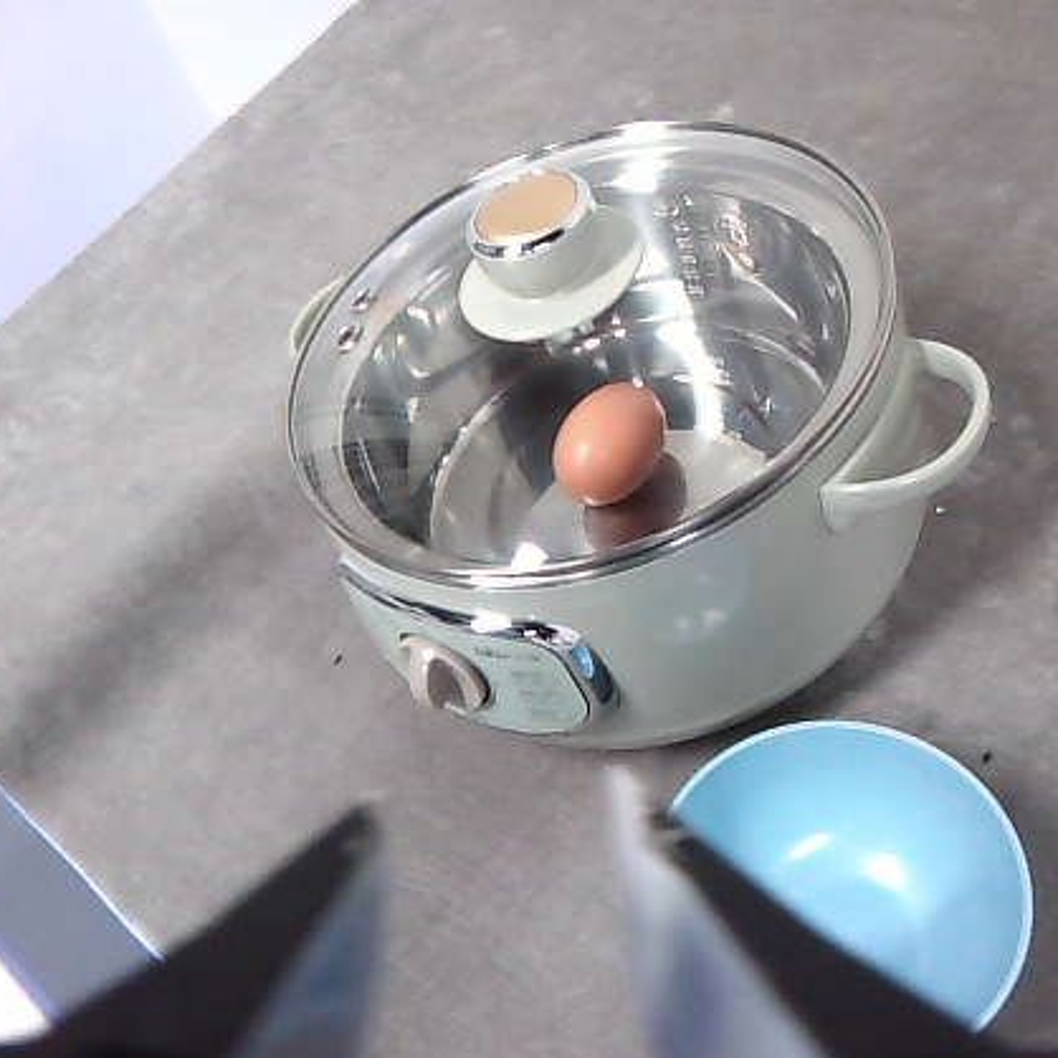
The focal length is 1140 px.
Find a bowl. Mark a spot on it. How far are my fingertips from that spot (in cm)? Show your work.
Where the fingertips would meet: at (510, 823), depth ~ 13.4 cm
Bowl: at (851, 864), depth ~ 41.5 cm
Forward = object depth - fingertip depth = 41.5 - 13.4 = 28.1 cm
Right of the fingertips ~ 12.4 cm
Down from the fingertips ~ 6.9 cm
Distance = sqrt(forward**2 + right**2 + down**2) = sqrt(28.1**2 + 12.4**2 + 6.9**2) = 31.5 cm
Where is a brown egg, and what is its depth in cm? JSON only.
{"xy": [611, 439], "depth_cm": 47.1}
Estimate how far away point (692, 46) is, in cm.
78.6
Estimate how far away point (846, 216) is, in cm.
42.6
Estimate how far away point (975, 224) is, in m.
0.595
